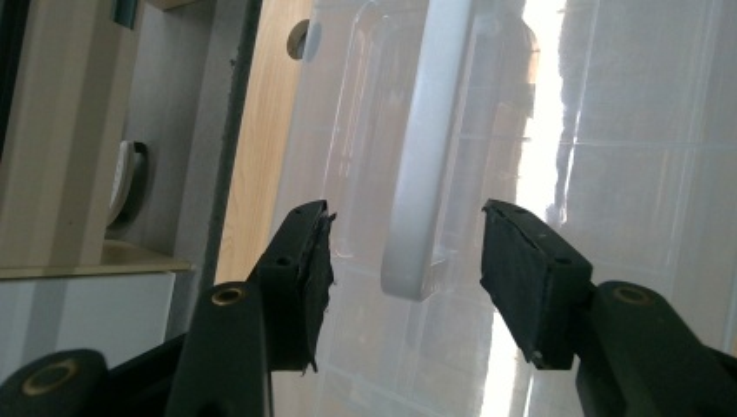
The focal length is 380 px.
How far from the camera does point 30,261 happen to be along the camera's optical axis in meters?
1.08

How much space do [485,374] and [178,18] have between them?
1983mm

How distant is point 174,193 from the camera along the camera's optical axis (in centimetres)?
159.1

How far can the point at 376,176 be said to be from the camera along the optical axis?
36.9cm

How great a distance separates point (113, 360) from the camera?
1.27 meters

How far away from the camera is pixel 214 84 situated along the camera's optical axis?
152.4cm

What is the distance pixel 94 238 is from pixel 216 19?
3.226 ft

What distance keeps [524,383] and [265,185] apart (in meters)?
0.34

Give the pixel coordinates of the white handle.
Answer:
(426, 164)

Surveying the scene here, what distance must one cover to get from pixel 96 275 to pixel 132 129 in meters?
0.90

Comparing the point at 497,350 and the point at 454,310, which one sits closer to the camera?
the point at 497,350

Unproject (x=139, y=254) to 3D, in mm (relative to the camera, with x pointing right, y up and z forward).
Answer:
(-933, -190, 1525)

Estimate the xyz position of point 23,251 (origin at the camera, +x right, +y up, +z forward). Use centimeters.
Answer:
(-98.6, -12.4, 106.8)

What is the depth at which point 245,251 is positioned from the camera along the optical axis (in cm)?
46.4

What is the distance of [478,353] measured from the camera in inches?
12.05

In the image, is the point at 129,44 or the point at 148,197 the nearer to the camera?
the point at 129,44

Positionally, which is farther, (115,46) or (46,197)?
(115,46)

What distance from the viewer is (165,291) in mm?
1404
